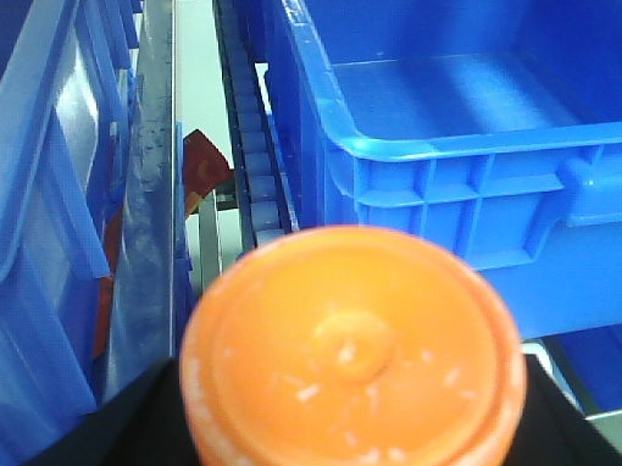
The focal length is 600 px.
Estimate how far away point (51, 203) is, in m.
0.312
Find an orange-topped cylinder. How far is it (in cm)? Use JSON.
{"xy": [353, 365], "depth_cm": 8.2}
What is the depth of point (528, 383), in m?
0.097
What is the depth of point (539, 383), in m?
0.097
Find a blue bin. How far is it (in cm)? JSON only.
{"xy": [531, 115], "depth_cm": 59.9}
